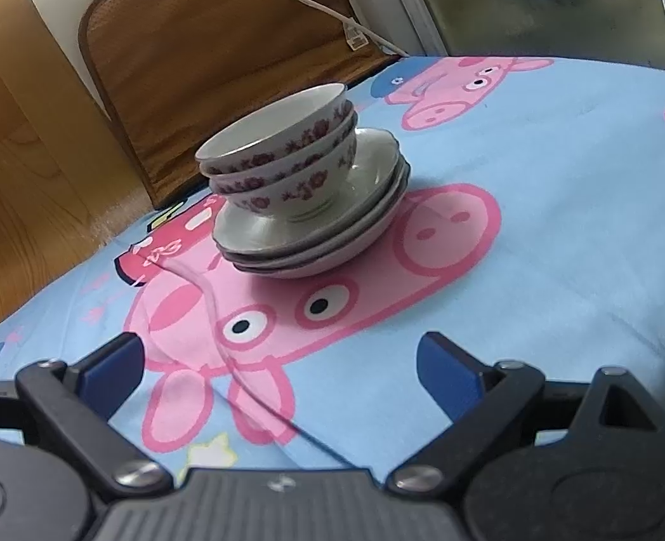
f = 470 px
1. What distance is the blue cartoon-pig tablecloth seen at <576, 225> from the camera at in centimetres? Roughly is fine. Number only.
19
2. The surface at <258, 75> is how far from the camera in centimetres? Roughly is fine. Number only.
59
3. how far the surface at <164, 377> from the blue cartoon-pig tablecloth seen at <576, 225>
Measure in centimetres. Roughly is fine. Number only.
21
4. What distance separates the surface at <164, 377> from the camera in centimetres? Roughly is fine. Number only.
23
